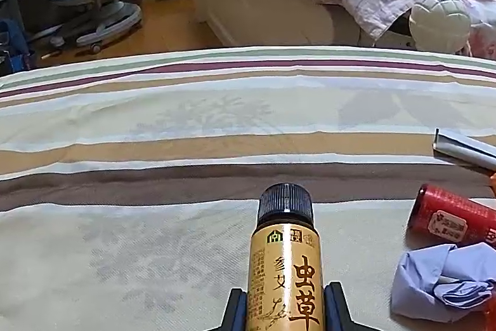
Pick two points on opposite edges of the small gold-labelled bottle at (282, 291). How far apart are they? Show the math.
Actual size ~ 2.2 cm
Edge pixels: (247, 291), (323, 291)
Apparent size = 323 - 247 = 76 px
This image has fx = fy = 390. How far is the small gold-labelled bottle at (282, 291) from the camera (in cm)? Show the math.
Distance = focal length * actual size / apparent size = 390 * 2.2 / 76 = 11.3 cm
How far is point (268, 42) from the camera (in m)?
1.147
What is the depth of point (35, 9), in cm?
194.5
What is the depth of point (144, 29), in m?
1.984
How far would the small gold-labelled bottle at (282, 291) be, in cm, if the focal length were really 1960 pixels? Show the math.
Distance = focal length * actual size / apparent size = 1960 * 2.2 / 76 = 56.7 cm
